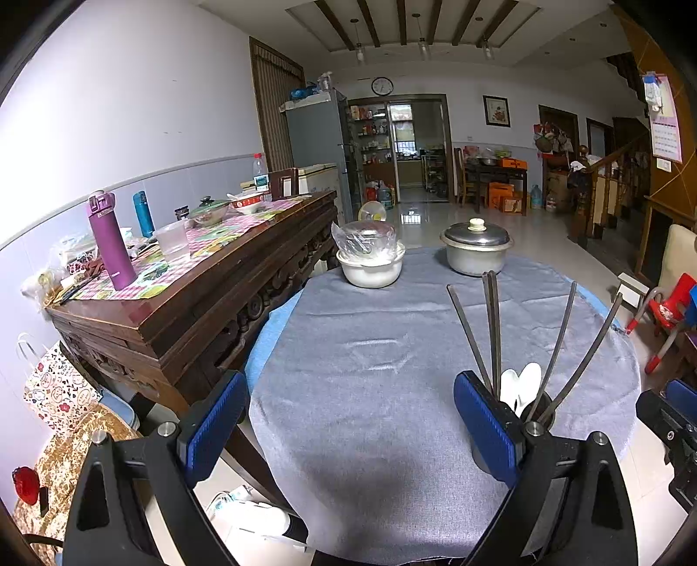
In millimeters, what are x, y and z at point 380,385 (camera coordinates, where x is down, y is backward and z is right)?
(138, -409, 51)

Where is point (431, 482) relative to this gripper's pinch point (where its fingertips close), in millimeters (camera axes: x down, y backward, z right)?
(187, -124, 101)

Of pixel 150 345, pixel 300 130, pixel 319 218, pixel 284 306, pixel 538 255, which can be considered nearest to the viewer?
pixel 150 345

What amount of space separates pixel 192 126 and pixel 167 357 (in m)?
1.80

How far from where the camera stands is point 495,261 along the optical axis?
63.7cm

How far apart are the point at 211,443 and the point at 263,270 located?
0.55 meters

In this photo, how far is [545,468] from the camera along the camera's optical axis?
4.7 cm

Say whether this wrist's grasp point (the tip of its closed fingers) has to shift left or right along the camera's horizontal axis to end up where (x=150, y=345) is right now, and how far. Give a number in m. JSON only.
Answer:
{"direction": "left", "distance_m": 0.272}

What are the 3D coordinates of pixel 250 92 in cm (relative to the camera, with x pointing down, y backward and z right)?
(-200.7, -188.8, -94.7)

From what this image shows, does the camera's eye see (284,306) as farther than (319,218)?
No

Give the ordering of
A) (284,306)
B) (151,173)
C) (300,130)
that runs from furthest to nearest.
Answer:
(300,130) > (151,173) > (284,306)

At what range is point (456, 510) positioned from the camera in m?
0.21

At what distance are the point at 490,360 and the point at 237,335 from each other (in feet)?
1.63

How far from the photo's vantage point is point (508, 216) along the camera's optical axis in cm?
332.6

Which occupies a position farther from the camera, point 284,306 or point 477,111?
point 477,111

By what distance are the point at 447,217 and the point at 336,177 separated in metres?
1.75

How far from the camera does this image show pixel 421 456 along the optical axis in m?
0.29

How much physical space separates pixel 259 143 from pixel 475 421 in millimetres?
2778

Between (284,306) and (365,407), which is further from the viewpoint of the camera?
(284,306)

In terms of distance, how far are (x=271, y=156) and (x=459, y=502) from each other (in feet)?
9.59

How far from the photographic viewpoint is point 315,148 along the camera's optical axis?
269.9 cm

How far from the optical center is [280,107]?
2467 millimetres

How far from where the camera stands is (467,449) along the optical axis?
28.2 cm

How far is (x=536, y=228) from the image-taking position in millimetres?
2783

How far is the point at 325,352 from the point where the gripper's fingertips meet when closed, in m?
0.37

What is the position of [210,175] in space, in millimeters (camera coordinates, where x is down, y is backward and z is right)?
(-888, -1591, -990)

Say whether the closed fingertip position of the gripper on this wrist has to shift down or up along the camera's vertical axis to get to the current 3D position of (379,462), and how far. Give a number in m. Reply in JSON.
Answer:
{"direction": "down", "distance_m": 0.173}
